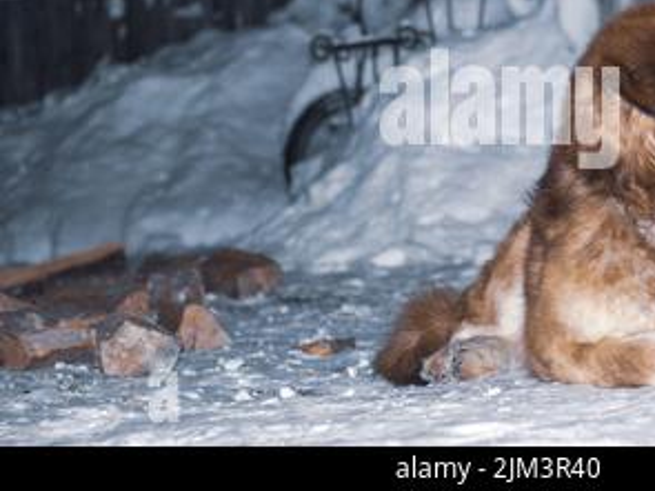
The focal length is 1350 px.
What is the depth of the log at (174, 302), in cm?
665.2
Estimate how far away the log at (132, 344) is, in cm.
502.3
